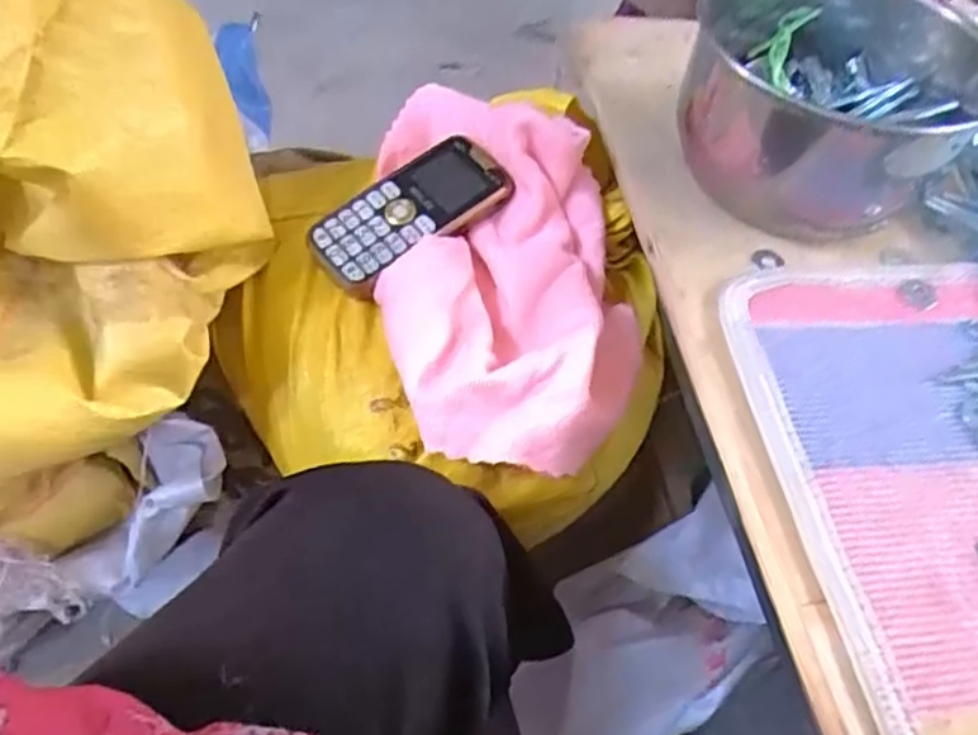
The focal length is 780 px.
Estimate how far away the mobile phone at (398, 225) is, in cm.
48.4
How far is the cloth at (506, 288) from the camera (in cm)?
46.9
